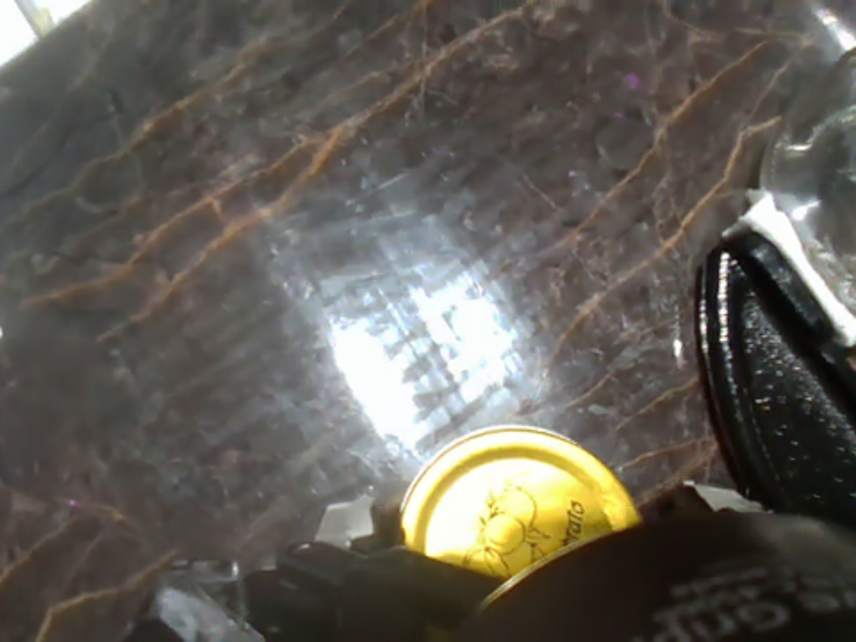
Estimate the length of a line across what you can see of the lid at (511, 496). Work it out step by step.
True size ≈ 6.0 cm
Opposite edges: (405, 540), (598, 461)
Size in pixels = √((598 - 405)² + (540 - 461)²) = 209 px
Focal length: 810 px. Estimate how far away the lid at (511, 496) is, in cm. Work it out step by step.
Depth = focal length × true size / size in pixels = 810 × 6.0 / 209 = 23.3 cm
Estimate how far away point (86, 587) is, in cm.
25.1
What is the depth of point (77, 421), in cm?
25.8
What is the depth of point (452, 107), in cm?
25.9
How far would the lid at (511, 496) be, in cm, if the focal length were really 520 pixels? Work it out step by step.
Depth = focal length × true size / size in pixels = 520 × 6.0 / 209 = 14.9 cm
